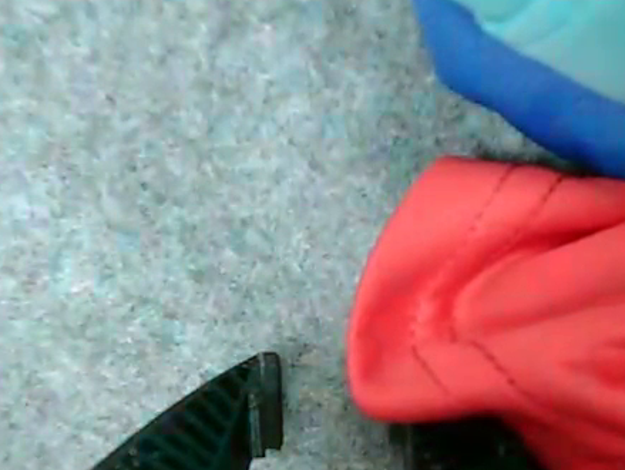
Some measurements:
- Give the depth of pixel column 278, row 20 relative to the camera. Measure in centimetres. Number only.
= 11.1
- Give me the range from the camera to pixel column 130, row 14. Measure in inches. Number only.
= 4.4
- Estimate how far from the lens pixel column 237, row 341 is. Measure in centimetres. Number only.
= 12.0
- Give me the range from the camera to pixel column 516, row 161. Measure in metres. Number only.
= 0.114
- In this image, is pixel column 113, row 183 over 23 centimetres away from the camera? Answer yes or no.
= No
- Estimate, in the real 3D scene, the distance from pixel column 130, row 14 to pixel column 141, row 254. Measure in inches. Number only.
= 1.6
